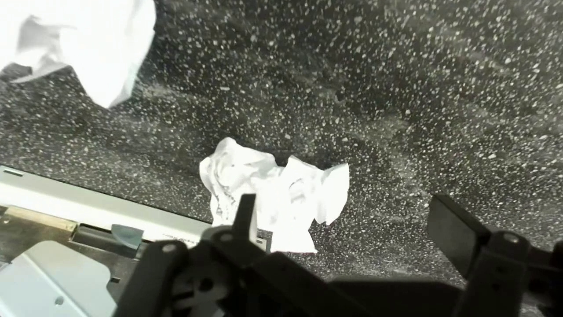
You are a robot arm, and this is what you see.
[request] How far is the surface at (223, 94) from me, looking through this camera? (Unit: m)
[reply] 0.240
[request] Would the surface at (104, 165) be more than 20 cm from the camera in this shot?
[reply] Yes.
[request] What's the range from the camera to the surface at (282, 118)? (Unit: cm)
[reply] 25.4
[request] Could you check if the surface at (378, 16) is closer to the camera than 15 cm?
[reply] No.
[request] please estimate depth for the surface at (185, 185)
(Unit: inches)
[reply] 12.3
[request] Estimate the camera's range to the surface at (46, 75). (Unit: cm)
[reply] 23.3
